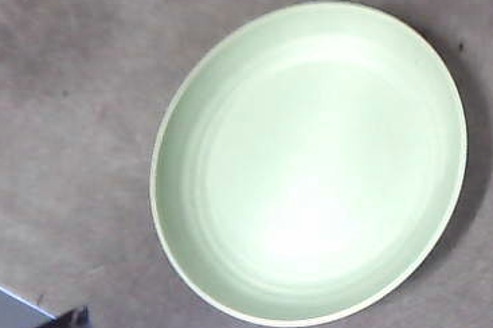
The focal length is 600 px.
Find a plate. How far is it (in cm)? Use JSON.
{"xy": [306, 168], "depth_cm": 37.8}
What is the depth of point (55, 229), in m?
0.442
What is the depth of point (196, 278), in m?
0.368
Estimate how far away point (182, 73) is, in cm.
43.4
